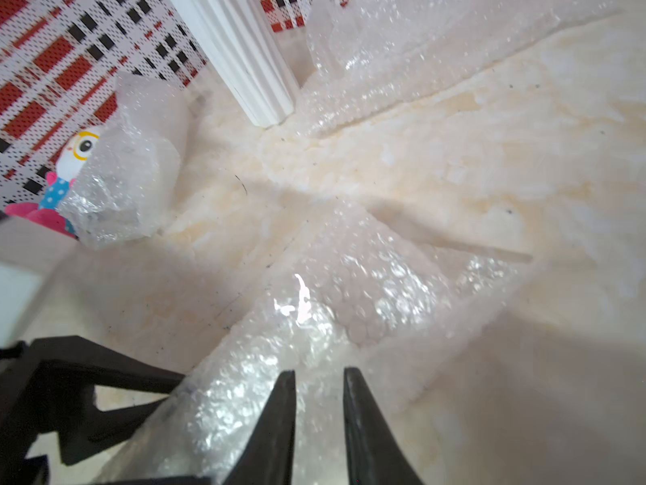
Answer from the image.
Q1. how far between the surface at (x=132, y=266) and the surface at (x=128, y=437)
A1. Roughly 0.240m.

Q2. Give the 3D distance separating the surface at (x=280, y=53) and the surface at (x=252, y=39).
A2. Roughly 0.040m.

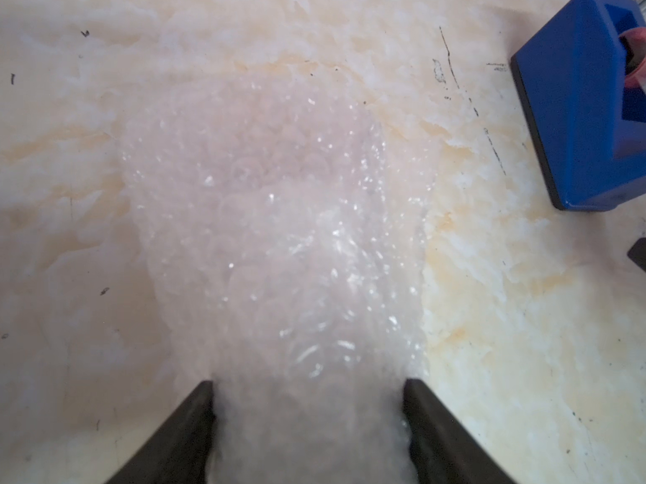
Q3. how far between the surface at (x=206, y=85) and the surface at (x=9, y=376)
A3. Roughly 0.173m.

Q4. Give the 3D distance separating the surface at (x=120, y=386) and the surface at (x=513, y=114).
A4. Roughly 0.345m.

